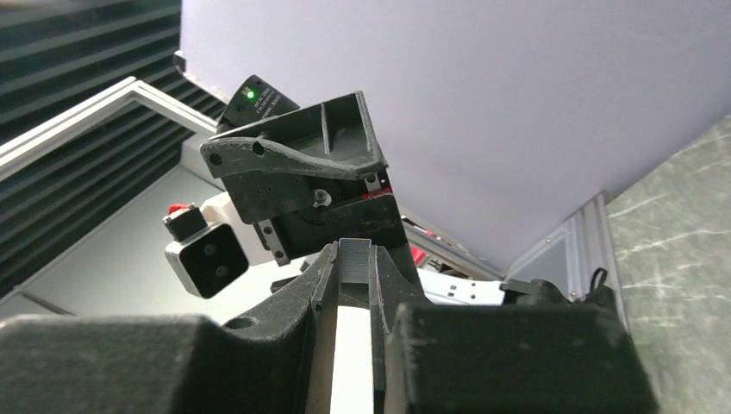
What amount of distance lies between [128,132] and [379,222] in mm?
3581

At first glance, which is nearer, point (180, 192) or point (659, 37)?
point (659, 37)

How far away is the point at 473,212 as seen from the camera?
79.0cm

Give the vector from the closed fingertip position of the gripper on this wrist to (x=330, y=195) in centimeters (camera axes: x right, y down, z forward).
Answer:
(-2.3, -2.5, 10.6)

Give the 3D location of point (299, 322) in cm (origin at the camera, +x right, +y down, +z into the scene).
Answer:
(-1.4, 2.2, 7.1)

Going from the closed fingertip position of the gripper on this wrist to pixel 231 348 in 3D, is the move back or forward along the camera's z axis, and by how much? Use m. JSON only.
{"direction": "back", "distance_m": 0.108}

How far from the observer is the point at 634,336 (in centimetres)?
45.2

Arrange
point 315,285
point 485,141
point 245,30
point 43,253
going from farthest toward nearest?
point 43,253 > point 245,30 > point 485,141 > point 315,285

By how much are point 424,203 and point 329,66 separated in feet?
1.14

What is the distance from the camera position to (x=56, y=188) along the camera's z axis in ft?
9.08

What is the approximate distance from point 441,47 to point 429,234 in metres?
0.44

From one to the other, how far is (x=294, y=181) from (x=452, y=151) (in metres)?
0.52

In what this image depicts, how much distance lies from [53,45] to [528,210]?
2.89 m

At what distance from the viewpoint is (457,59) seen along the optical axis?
1.951ft

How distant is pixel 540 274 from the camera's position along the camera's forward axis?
71.0 centimetres

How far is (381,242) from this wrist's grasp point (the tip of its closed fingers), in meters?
0.11

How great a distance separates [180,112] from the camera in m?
0.79

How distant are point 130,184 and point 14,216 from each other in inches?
34.69

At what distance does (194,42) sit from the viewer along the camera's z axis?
796 millimetres

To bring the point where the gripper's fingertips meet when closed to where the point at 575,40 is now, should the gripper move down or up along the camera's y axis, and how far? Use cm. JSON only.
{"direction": "up", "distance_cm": 24.8}

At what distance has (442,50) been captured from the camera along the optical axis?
1.954 feet

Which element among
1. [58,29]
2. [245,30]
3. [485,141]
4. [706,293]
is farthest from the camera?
[58,29]

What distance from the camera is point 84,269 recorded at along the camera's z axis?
2966mm

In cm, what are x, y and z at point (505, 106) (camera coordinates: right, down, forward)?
(22.0, -16.3, 61.6)

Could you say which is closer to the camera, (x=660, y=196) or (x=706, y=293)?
(x=706, y=293)

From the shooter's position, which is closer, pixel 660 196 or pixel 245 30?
pixel 660 196

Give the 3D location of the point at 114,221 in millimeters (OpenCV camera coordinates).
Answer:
(-2269, 140, 3258)
